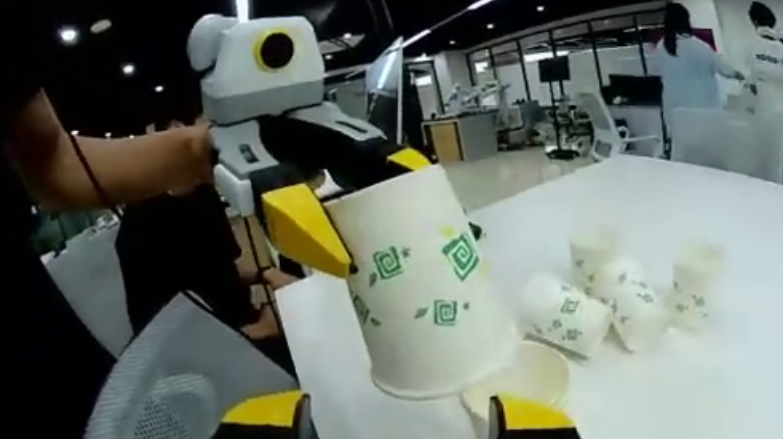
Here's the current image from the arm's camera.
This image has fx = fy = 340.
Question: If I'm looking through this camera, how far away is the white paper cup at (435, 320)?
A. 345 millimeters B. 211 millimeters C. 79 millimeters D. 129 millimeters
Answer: D. 129 millimeters

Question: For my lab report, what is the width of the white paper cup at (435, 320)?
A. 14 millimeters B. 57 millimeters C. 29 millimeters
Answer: B. 57 millimeters

